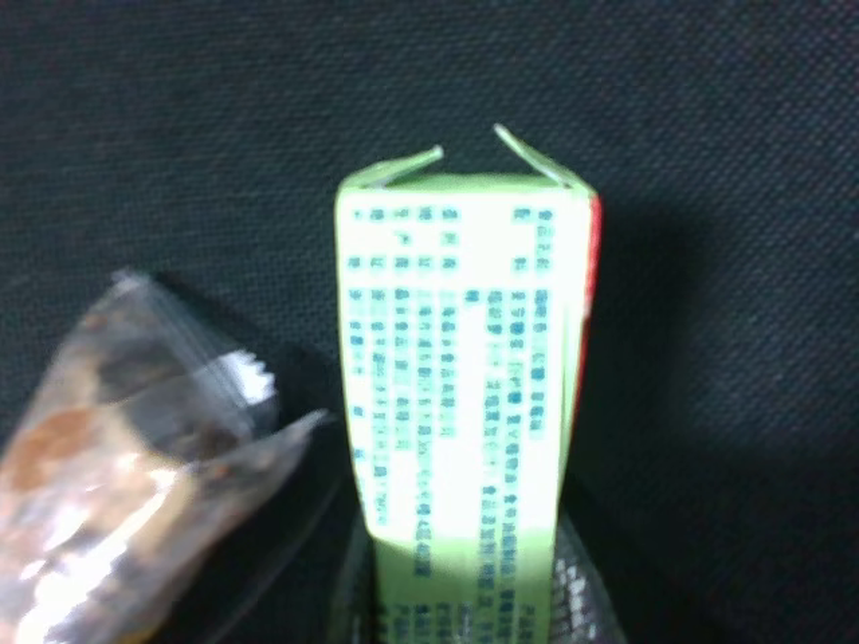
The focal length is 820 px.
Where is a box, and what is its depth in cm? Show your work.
Pixel: (457, 349)
Edge pixels: (344, 386), (579, 386)
Apparent span = 579 − 344 = 235 px
Actual span ≈ 2.6 cm
Distance = focal length × actual span / apparent span = 820 × 2.6 / 235 = 9.1 cm
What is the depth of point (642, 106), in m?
0.156
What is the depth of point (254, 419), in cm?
14.3
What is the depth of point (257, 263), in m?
0.158
